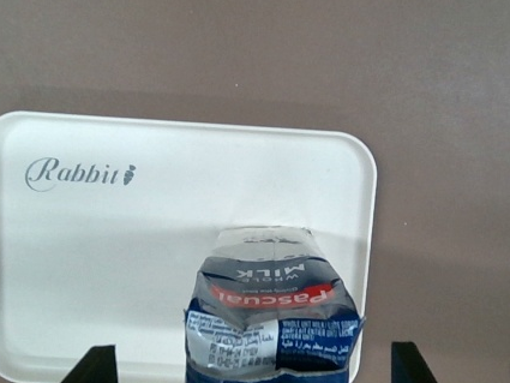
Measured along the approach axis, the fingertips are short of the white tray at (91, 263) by 8.2 in.
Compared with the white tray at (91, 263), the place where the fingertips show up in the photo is lower.
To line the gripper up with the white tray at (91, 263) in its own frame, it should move 5.6 in left and 1.2 in down.
